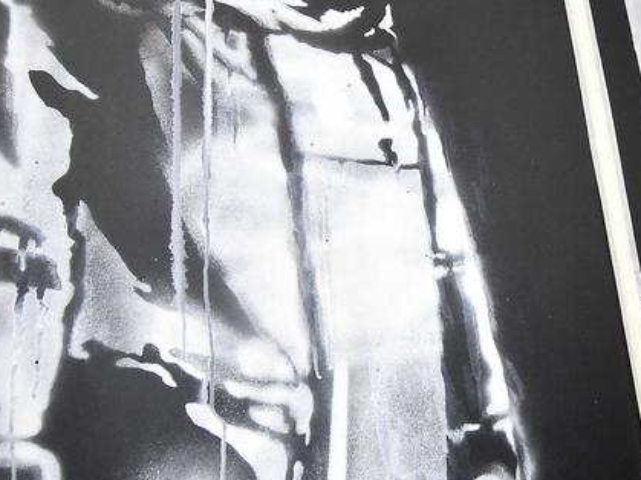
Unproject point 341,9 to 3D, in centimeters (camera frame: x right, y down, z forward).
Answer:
(2, -18, 64)

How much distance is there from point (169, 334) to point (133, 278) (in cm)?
4

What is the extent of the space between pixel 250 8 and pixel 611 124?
1.06 feet

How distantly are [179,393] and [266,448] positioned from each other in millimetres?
65

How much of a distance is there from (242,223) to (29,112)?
15 centimetres

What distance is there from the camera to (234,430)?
0.53m

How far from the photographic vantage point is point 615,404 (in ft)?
2.02

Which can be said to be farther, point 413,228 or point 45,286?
point 413,228

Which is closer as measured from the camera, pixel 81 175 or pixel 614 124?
pixel 81 175

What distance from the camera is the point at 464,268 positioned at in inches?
24.1

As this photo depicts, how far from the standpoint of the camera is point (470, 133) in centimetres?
65

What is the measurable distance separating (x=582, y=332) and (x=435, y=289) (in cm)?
13

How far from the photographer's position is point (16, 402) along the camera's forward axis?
1.63 ft

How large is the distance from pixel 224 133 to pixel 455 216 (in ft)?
0.61

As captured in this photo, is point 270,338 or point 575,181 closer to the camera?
point 270,338

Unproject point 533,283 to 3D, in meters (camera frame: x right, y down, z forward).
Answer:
(0.17, 0.03, 0.62)

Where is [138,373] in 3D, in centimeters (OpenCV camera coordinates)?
(-11, 8, 52)

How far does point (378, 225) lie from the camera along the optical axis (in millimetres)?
602

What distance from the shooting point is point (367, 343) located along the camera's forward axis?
1.89ft

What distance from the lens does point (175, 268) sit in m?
0.54

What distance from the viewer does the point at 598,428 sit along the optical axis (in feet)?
1.99
